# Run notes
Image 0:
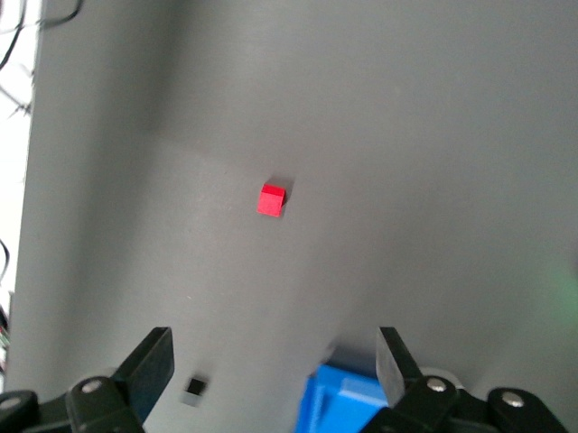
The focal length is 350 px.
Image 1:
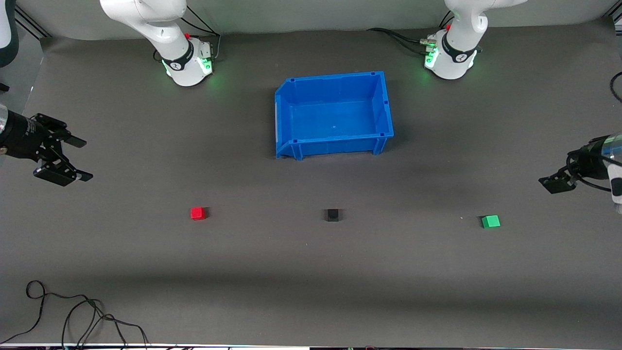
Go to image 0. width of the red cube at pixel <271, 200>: 41 mm
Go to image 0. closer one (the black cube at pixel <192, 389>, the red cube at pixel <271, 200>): The red cube
